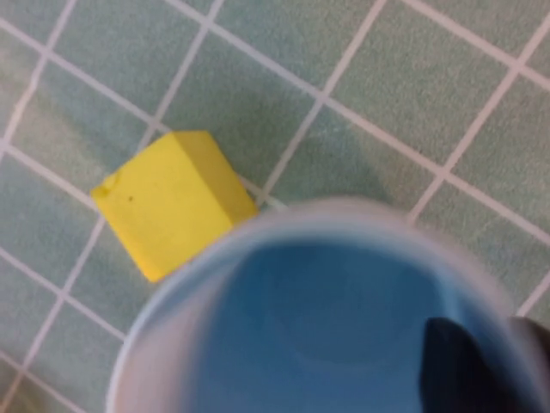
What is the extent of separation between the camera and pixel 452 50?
0.198 meters

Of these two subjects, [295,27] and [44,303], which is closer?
[295,27]

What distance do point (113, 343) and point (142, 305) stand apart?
2.4 centimetres

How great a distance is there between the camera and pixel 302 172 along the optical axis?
0.702ft

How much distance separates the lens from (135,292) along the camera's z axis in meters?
0.234

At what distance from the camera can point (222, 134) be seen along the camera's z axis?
0.218m

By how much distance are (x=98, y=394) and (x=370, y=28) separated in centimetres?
20.0

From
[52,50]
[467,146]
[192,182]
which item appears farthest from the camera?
[52,50]

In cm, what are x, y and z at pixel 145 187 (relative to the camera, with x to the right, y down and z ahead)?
(-4.3, -0.9, 18.1)

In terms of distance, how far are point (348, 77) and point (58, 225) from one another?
145 millimetres

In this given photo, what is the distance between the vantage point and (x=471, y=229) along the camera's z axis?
0.671 feet

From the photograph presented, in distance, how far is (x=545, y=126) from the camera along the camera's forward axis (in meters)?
0.195

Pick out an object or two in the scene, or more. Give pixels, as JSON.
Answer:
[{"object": "light blue cup", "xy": [318, 317]}]

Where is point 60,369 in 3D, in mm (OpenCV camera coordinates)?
(-98, 73, 246)

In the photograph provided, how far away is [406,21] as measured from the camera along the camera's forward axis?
199 millimetres

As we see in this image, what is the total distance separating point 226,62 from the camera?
0.214 metres

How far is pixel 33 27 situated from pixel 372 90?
0.491 feet

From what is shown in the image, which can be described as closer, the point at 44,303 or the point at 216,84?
the point at 216,84
